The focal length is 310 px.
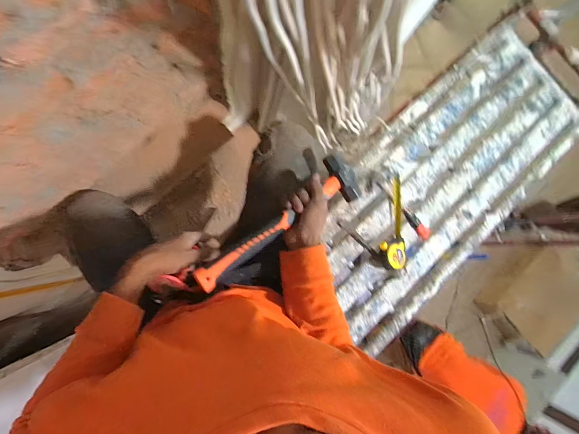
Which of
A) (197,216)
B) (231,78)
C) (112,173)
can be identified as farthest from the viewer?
(197,216)

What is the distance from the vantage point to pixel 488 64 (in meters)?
1.07

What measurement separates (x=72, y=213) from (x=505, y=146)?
51.80 inches

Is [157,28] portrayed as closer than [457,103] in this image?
Yes

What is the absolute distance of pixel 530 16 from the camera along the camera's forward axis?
52.63 inches

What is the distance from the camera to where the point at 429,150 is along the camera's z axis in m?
1.04

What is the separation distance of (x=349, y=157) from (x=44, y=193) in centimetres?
80.9

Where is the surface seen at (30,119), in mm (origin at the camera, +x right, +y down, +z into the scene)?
(-412, -155, 492)

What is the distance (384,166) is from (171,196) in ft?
2.30

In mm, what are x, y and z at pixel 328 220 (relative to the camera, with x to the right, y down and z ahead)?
(122, 10, 967)

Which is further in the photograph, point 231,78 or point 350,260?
point 350,260

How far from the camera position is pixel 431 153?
1039 mm

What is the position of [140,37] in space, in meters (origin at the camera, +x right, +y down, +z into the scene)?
(-0.266, -0.322, 0.553)

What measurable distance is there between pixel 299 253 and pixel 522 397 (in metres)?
1.75

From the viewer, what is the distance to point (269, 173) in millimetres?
641

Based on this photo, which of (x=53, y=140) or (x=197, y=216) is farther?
(x=197, y=216)

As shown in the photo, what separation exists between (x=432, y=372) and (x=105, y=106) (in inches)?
73.53

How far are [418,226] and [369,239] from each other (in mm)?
166

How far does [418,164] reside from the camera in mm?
1015

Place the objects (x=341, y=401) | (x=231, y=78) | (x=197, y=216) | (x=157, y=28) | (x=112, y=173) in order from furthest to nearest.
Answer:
(x=197, y=216) > (x=112, y=173) > (x=231, y=78) > (x=157, y=28) > (x=341, y=401)

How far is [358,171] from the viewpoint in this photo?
37.80 inches

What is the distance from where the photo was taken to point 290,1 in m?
0.37

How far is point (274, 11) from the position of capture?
352 millimetres
